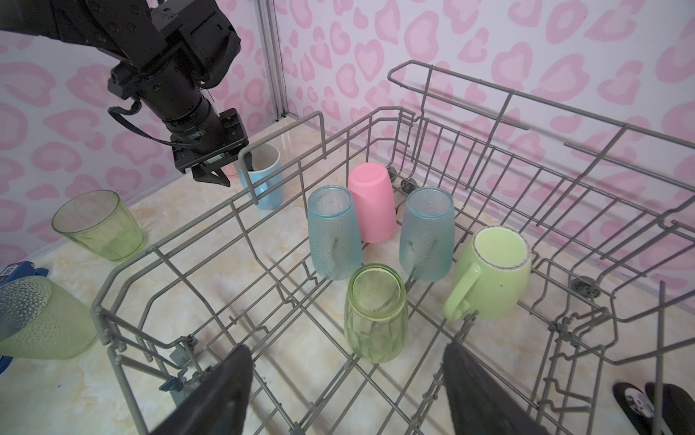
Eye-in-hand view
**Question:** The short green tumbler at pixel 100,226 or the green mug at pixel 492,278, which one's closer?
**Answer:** The green mug.

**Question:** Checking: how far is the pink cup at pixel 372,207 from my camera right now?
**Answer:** About 35.9cm.

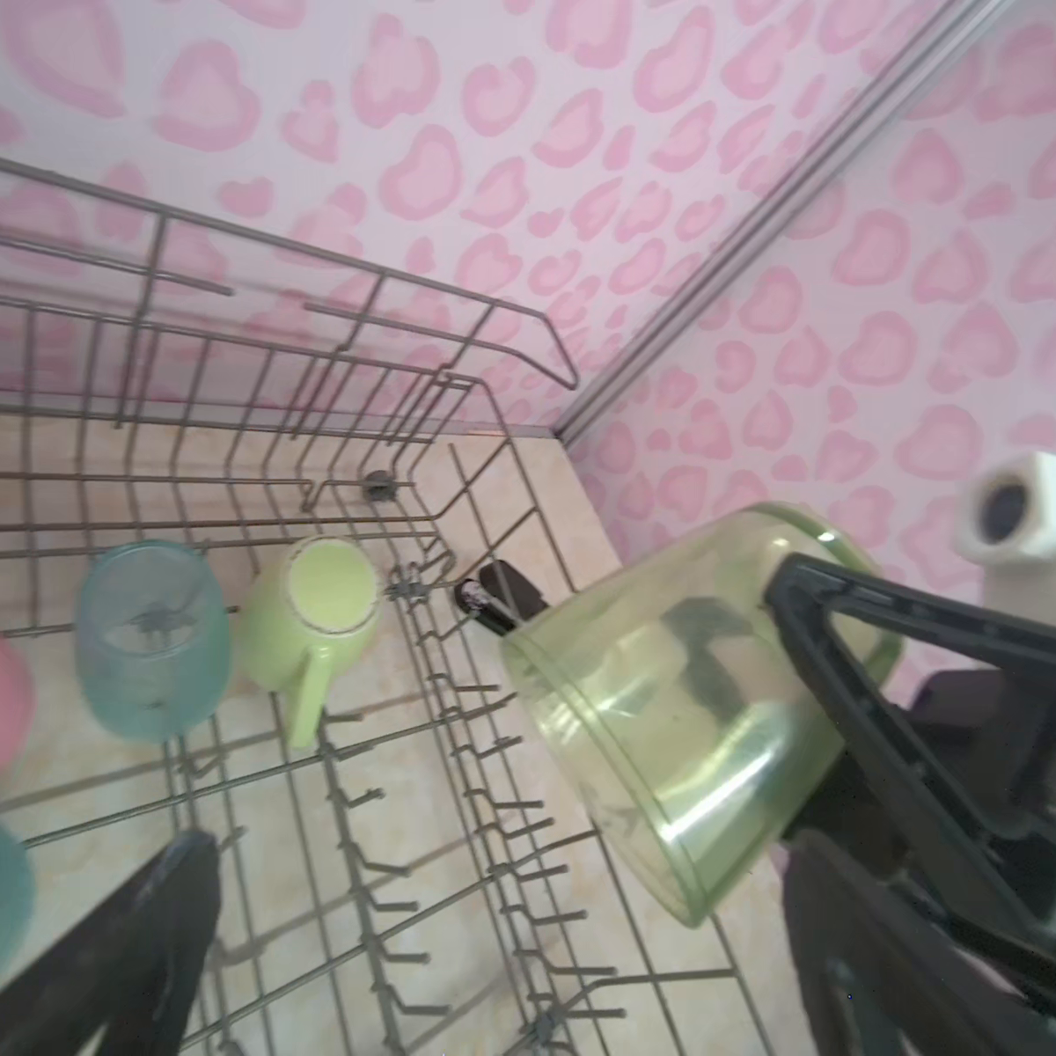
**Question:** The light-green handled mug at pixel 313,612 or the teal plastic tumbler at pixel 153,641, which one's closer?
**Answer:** The teal plastic tumbler.

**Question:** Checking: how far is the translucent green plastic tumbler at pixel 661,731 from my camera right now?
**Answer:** About 13.3cm.

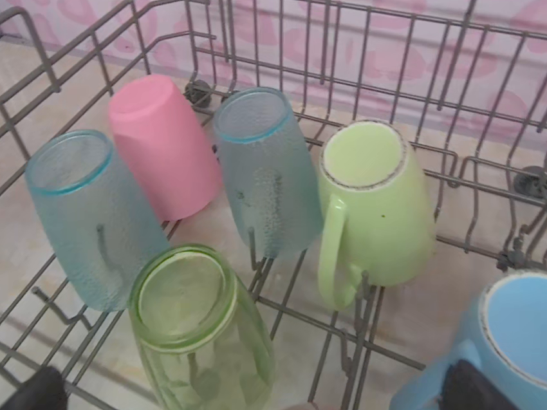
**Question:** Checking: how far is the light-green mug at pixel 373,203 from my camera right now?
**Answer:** About 27.3cm.

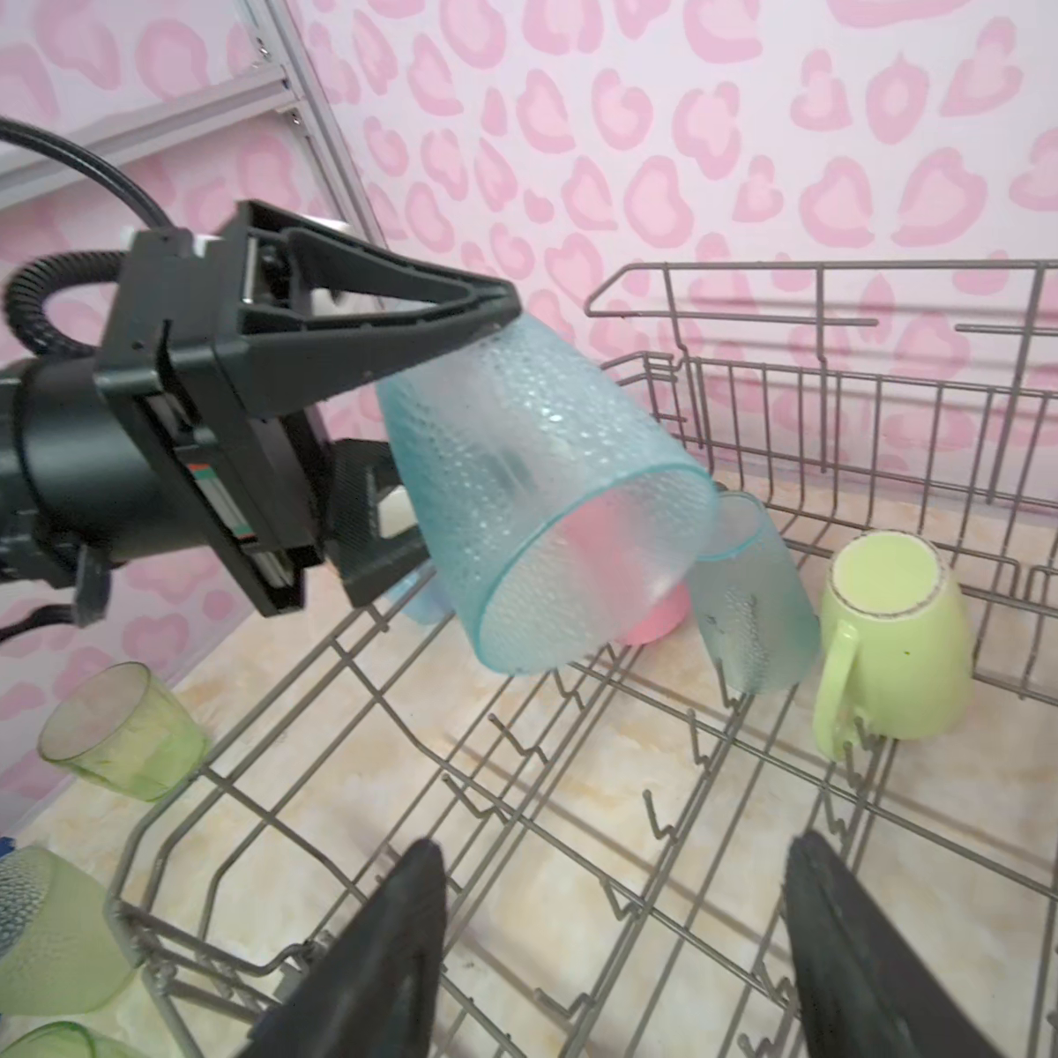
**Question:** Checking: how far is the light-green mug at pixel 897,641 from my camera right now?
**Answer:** About 30.7cm.

